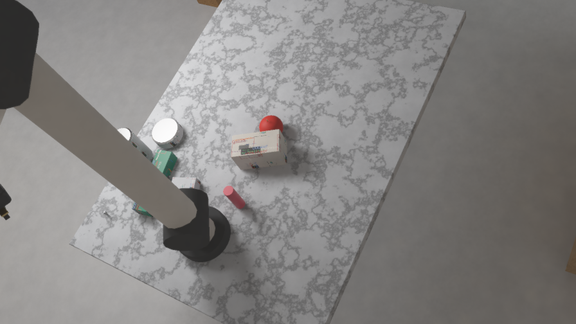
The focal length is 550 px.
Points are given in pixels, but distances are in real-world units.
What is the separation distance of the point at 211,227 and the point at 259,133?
26.6cm

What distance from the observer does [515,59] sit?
2.106 m

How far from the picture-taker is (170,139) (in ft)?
4.983

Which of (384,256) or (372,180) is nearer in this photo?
(372,180)

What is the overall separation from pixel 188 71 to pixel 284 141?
43.8 centimetres

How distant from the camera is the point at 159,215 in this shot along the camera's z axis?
3.822 ft

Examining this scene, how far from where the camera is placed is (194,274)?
135.2 cm

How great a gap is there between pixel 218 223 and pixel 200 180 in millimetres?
165

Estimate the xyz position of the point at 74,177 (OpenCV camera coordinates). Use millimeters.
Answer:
(-943, 67, 2431)

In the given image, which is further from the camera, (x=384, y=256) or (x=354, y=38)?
(x=384, y=256)

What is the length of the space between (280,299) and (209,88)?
2.184 feet

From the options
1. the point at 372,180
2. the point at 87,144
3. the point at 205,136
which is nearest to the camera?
the point at 87,144

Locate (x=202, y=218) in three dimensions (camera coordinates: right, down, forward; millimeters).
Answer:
(-195, 129, 1264)

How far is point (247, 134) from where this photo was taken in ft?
4.614

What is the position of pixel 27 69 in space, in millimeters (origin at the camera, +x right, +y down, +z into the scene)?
(-348, -123, 738)

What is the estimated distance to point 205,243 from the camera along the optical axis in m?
1.285

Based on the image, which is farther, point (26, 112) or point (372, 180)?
point (372, 180)

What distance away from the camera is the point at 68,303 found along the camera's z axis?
7.052ft

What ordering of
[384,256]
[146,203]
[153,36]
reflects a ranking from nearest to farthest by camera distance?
1. [146,203]
2. [384,256]
3. [153,36]

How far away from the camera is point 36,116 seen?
0.821 meters

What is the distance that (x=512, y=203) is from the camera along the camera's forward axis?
1861 millimetres

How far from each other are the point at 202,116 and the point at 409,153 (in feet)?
2.787

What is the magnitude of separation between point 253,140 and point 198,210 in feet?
0.789
